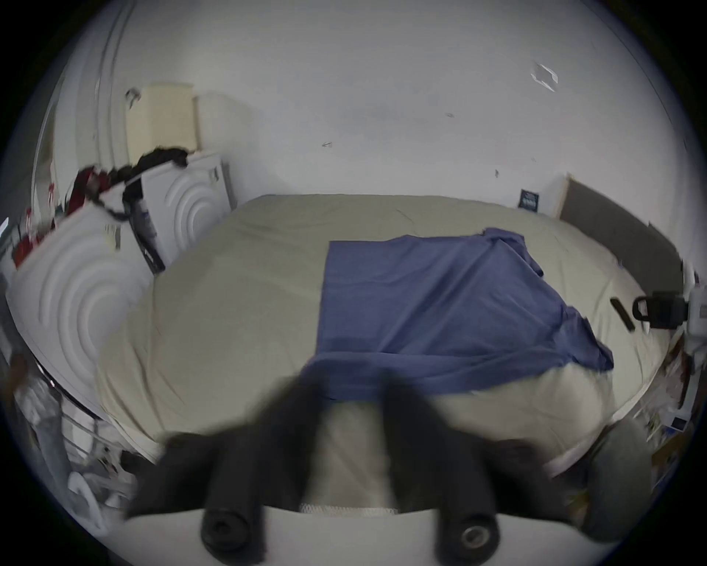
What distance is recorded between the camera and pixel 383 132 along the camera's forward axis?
87.3 cm

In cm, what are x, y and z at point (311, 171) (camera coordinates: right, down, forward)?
(-23.3, -61.5, 102.9)

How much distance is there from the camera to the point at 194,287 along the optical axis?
43.0 centimetres

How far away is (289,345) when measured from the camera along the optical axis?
0.318 metres

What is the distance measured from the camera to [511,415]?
0.652 feet

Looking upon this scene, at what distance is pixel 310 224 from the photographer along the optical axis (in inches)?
26.24

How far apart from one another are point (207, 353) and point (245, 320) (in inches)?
3.83

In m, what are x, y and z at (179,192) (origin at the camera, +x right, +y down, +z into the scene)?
(-0.743, -0.388, 0.625)

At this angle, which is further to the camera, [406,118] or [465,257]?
[406,118]

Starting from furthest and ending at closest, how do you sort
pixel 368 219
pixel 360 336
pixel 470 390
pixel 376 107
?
pixel 376 107 → pixel 368 219 → pixel 360 336 → pixel 470 390

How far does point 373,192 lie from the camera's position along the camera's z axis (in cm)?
107.9

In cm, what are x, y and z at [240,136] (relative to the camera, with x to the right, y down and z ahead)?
(-65.3, -84.4, 88.7)

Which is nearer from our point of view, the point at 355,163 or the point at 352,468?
the point at 352,468

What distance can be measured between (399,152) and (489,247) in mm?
723

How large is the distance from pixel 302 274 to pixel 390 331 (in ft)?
0.772

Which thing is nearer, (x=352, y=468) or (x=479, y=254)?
(x=352, y=468)

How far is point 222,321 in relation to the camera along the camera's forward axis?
352mm

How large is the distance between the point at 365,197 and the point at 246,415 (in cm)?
93.1

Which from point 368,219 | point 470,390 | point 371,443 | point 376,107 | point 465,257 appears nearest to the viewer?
point 371,443

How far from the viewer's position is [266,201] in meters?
0.926

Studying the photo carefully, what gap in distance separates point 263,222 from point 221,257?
9.55 inches

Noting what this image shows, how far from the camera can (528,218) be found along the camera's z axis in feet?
2.717

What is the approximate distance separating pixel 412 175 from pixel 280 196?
71.2 cm
